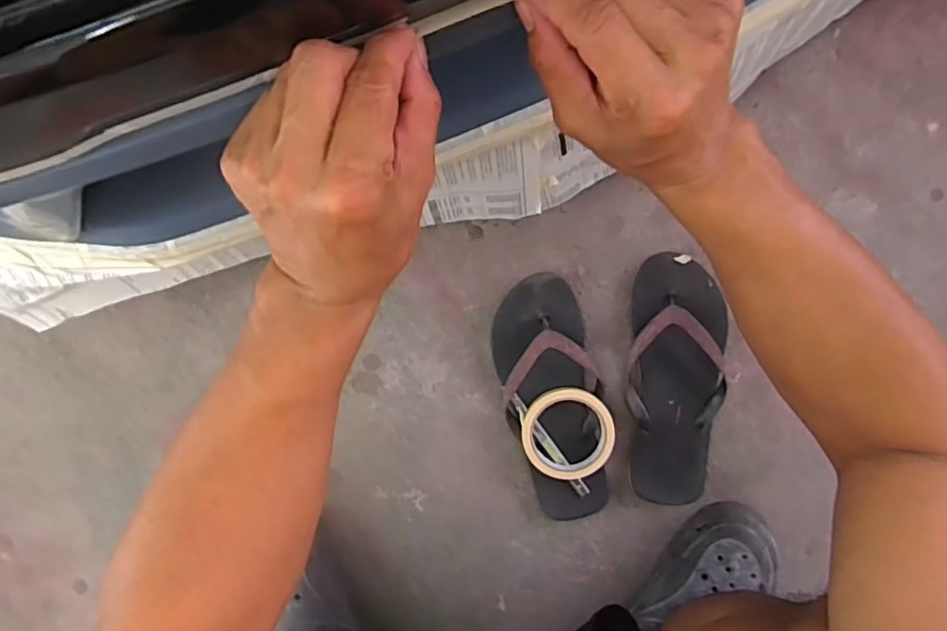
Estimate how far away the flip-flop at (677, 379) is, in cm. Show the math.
Edges: (683, 253), (671, 506)
Actual size ≈ 27.8 cm
Size in the image = √((683 − 671)² + (506 − 253)²) = 253 px
Focal length ≈ 600 px
Distance = focal length × actual size ÷ size in the image = 600 × 27.8 ÷ 253 = 65.9 cm
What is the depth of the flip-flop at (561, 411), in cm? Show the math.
Edges: (521, 280), (592, 515)
Actual size ≈ 27.0 cm
Size in the image = √((592 − 521)² + (515 − 280)²) = 245 px
Distance = focal length × actual size ÷ size in the image = 600 × 27.0 ÷ 245 = 66.1 cm
